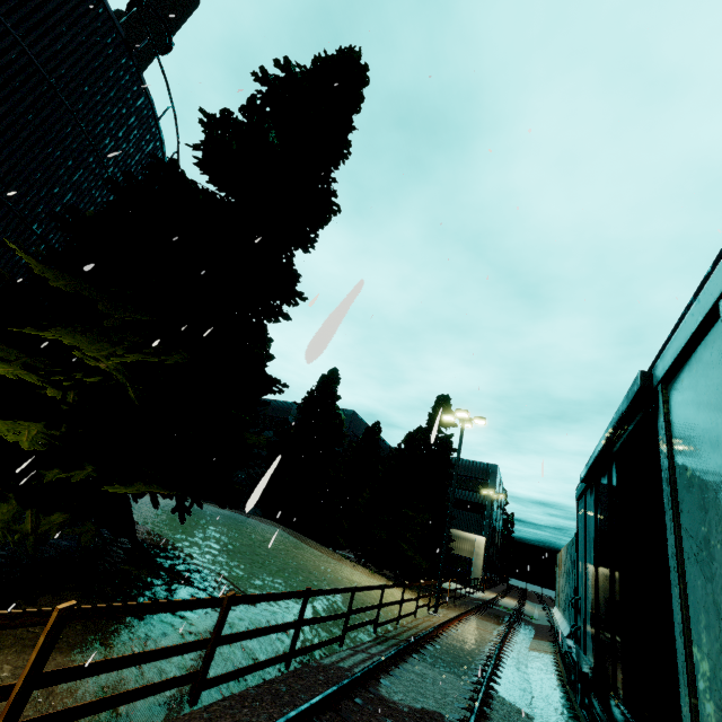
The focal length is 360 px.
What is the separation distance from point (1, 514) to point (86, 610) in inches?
98.3

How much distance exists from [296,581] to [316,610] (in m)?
2.11

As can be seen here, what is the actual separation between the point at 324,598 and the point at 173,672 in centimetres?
708

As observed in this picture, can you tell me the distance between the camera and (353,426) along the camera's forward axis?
4556 cm

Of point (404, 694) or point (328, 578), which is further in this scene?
point (328, 578)

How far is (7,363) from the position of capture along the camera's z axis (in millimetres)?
6098

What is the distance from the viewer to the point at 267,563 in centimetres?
1300

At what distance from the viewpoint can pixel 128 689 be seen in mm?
4336

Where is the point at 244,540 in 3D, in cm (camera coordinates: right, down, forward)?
(-486, 748, 1502)

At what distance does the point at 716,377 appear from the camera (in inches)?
96.2

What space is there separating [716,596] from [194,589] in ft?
29.5

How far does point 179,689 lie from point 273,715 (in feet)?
4.57

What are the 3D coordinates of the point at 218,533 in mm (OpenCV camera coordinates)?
(-5717, 6892, 14461)

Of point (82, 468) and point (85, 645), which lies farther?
point (82, 468)

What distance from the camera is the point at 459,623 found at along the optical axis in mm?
16141

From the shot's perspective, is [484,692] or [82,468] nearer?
[82,468]

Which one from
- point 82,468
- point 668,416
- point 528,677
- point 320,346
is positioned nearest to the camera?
point 320,346

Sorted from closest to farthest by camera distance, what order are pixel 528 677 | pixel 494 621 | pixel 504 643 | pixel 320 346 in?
pixel 320 346
pixel 528 677
pixel 504 643
pixel 494 621

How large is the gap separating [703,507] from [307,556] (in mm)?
18113

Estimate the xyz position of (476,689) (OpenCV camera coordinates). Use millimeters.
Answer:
(2683, 7629, 8375)

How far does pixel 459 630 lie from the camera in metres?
15.0

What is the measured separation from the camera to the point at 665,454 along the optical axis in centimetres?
316

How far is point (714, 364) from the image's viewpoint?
249 cm
